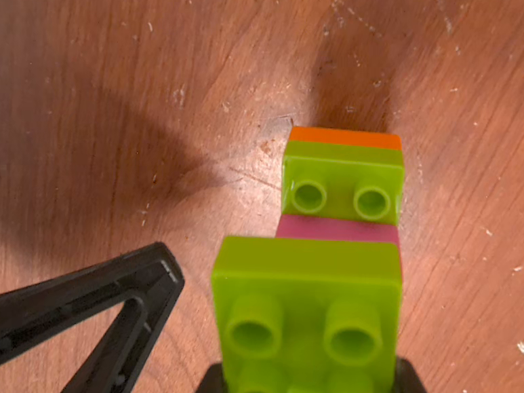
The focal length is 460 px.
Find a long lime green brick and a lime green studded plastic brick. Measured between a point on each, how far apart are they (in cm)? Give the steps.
Long lime green brick: pixel (307, 297), depth: about 7.6 cm
Lime green studded plastic brick: pixel (339, 181), depth: about 11.8 cm
Gap across the image: about 1.6 cm
Depth gap = 11.8 - 7.6 = 4.2 cm
Distance = sqrt(gap across the image^2 + depth gap^2) = sqrt(1.6^2 + 4.2^2) = 4.5 cm
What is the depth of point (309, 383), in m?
0.08
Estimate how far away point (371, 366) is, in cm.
8.0
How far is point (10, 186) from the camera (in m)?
0.18
